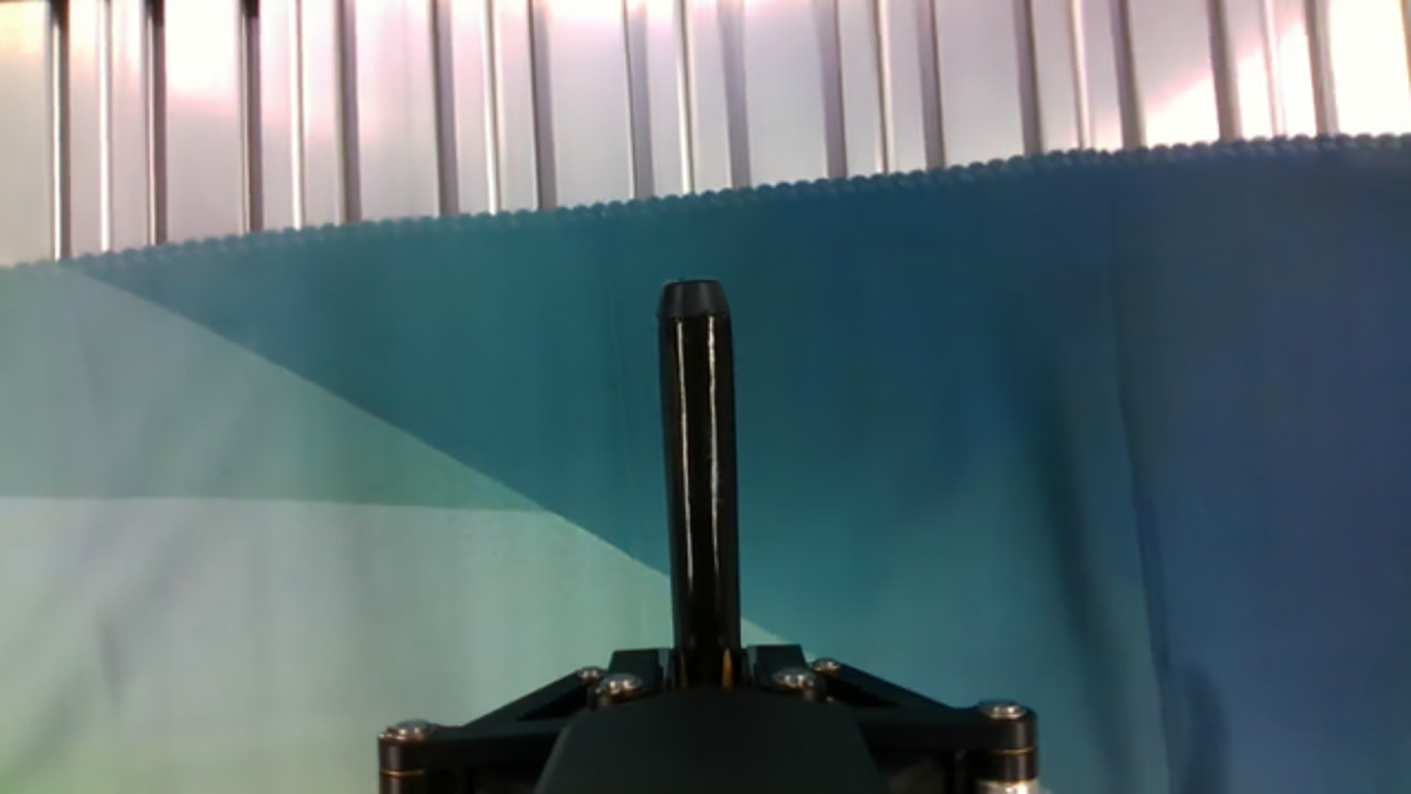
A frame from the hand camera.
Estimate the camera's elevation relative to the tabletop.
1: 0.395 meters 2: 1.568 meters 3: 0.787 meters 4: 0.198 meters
1

